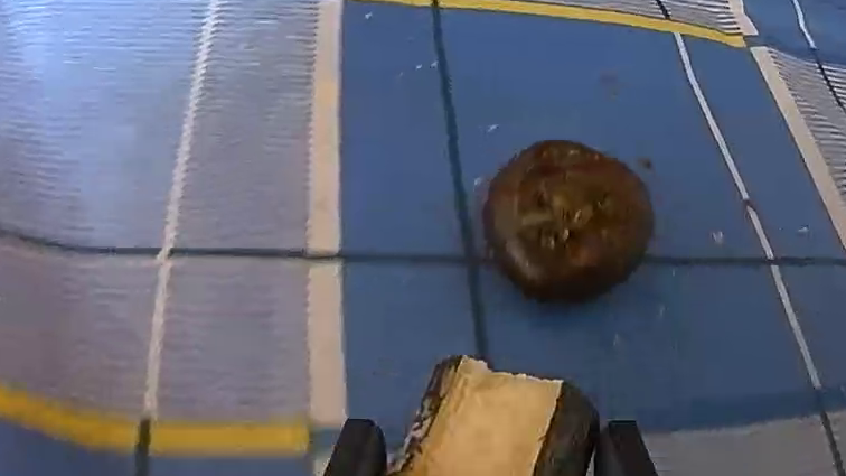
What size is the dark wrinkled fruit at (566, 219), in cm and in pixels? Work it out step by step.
Real span ~ 4.1 cm
Edges: (510, 160), (622, 279)
Apparent span = sqrt((622 - 510)**2 + (279 - 160)**2) = 163 px
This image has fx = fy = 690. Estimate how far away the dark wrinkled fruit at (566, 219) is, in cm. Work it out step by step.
Distance = focal length * real span / apparent span = 690 * 4.1 / 163 = 17.4 cm
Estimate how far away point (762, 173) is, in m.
0.222
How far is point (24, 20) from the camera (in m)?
0.183
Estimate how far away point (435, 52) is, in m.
0.218
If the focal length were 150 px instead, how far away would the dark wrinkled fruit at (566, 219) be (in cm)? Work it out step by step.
Distance = focal length * real span / apparent span = 150 * 4.1 / 163 = 3.8 cm
